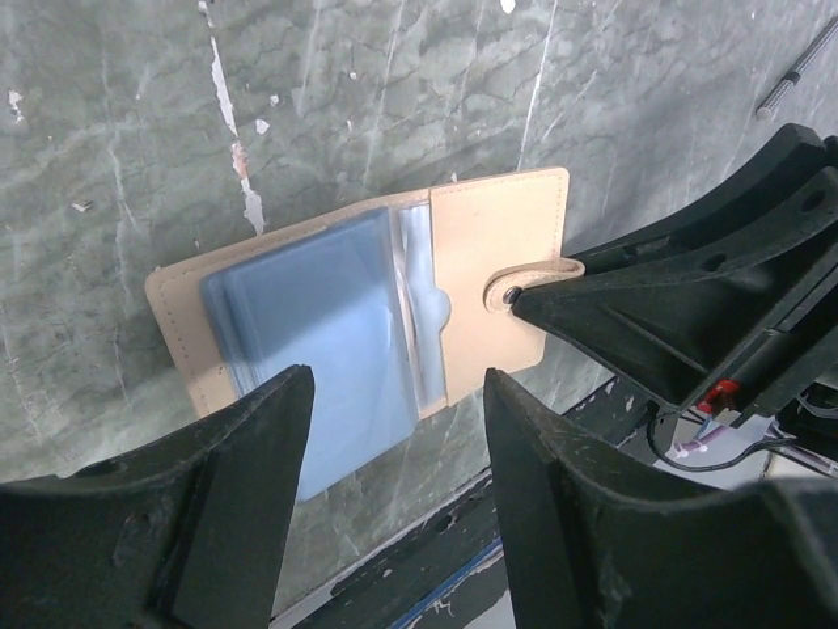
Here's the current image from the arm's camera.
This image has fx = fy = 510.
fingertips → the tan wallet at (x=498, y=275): 9 cm
